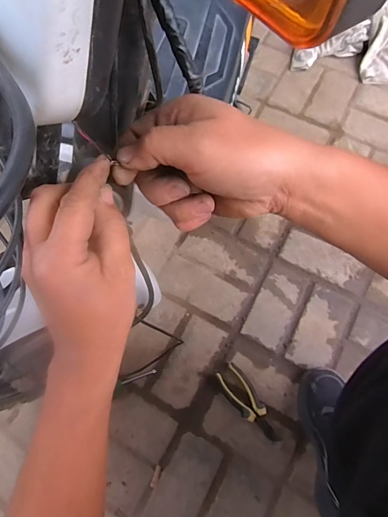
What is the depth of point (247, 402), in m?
0.67
